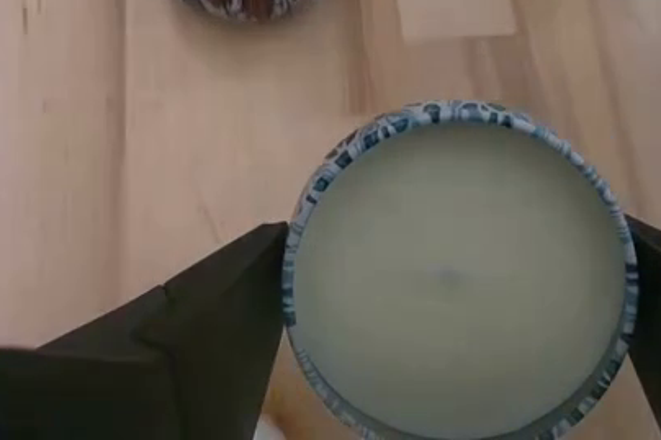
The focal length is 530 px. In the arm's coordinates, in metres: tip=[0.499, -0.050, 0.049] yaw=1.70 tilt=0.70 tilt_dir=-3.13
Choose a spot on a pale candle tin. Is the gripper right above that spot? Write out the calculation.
Pale candle tin: at (460, 267)
Where the gripper would land: (447, 238)
Gap right in the image ≈ -0.001 m
Gap up in the image ≈ -0.007 m
Image right, in the arm's axes = (cos(yaw), sin(yaw)) = (cos(1.70), sin(1.70)) = (-0.129, 0.992)
Image up, in the arm's axes = (-sin(yaw), cos(yaw)) = (-0.992, -0.129)
Move = gap right × image right + gap up × image up = -0.001 × (-0.129, 0.992) + (-0.007) × (-0.992, -0.129) = (0.007, 0.000) m
Target = tip + move = (0.499, -0.050) + (0.007, 0.000) = (0.506, -0.050) m
Length of the move = √(0.007² + 0.000²) = 0.007 m
Lined up (within 0.02 m)? 0.007 < 0.02, so yes
